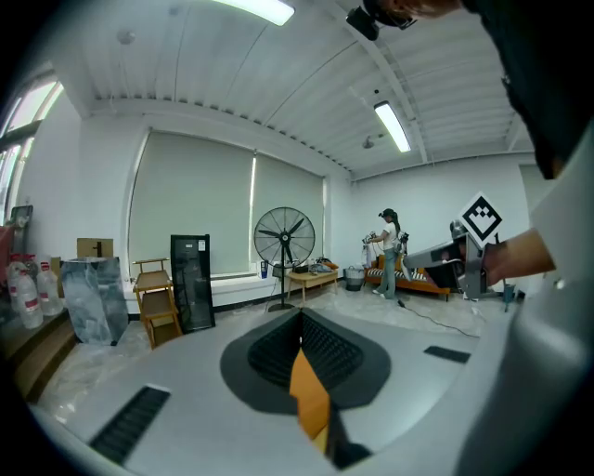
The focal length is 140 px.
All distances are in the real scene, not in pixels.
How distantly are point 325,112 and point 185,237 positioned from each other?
2.442 metres

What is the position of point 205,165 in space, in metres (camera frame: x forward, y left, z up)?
(1.721, 1.351, 1.107)

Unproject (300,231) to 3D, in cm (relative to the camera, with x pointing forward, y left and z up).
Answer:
(178.0, -4.5, 10.9)

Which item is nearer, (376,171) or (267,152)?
(267,152)

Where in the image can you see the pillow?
(310, 395)

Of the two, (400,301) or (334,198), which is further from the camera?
(334,198)

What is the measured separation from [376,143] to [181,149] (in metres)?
3.339

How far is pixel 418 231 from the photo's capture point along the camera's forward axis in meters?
2.442

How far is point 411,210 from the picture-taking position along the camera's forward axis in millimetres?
2543

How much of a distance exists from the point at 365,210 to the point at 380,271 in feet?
5.366

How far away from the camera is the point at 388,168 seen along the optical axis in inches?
108.21

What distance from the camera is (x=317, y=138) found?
7.428ft

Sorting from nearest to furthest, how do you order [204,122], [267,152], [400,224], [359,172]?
[204,122] → [267,152] → [400,224] → [359,172]

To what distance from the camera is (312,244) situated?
5.858 ft

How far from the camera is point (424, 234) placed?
2.335 meters

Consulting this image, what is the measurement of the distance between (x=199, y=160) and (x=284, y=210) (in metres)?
1.515

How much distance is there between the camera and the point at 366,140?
5.977 ft

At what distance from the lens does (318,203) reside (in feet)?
10.403
